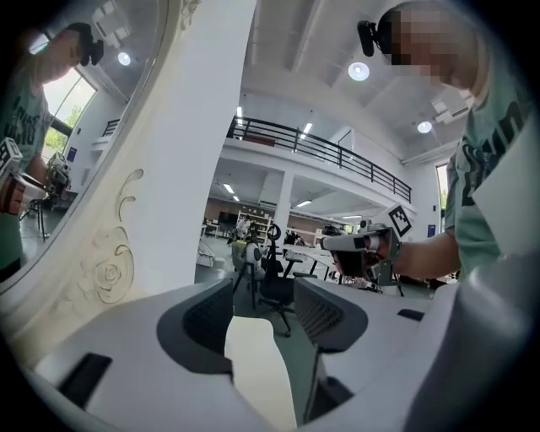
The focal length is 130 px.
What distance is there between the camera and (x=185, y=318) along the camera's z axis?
0.046 metres

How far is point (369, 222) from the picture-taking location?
231 mm

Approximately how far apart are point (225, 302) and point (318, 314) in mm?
71

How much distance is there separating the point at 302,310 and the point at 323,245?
152mm

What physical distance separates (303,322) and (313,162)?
264.6 cm

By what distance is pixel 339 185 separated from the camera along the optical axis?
2466 mm

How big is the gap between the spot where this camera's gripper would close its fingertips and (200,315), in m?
0.072

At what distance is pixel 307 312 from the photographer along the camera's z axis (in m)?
0.086

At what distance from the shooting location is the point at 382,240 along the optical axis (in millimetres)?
188

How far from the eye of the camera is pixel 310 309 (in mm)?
83

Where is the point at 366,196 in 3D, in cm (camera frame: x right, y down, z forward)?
(225.9, -43.5, 256.7)

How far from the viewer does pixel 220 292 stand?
0.265 ft

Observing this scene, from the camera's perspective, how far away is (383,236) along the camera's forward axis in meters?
0.188

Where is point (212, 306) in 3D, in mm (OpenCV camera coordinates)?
(-39, 62, 70)

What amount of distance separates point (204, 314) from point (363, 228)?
303 mm

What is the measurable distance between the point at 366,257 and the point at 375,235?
5.1 cm

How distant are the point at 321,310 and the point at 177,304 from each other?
89 mm

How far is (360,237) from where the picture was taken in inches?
7.45

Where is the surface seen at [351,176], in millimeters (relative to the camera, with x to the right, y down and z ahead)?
(1780, -835, 2470)
